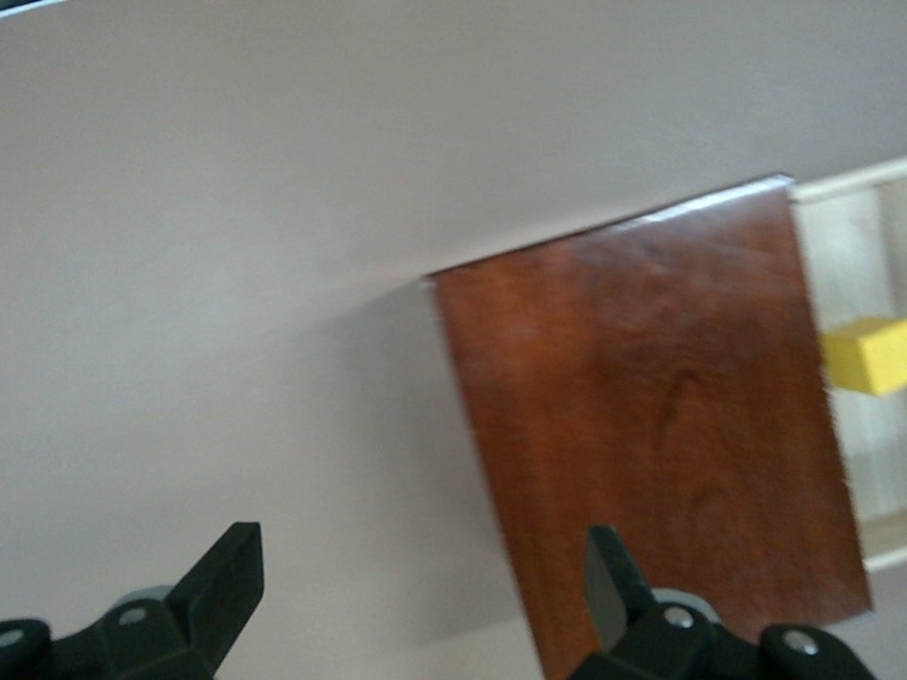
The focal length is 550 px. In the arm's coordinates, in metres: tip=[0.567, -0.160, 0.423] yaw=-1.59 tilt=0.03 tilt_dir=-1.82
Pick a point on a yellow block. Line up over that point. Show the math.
Yellow block: pixel (865, 350)
Going straight down, the gripper lands at: (435, 366)
Error right in the picture ≈ 0.351 m
Error up in the picture ≈ 0.026 m
Picture right, in the arm's axes = (cos(yaw), sin(yaw)) = (cos(-1.59), sin(-1.59)) = (-0.019, -1.000)
Picture up, in the arm's axes = (-sin(yaw), cos(yaw)) = (1.000, -0.019)
Move = error right × picture right + error up × picture up = 0.351 × (-0.019, -1.000) + 0.026 × (1.000, -0.019) = (0.019, -0.351) m
Target = tip + move = (0.567, -0.160) + (0.019, -0.351) = (0.586, -0.511) m
Length of the move = √(0.019² + (-0.351)²) = 0.352 m
Lined up before the move (within 0.02 m)? 0.352 ≥ 0.02, so no
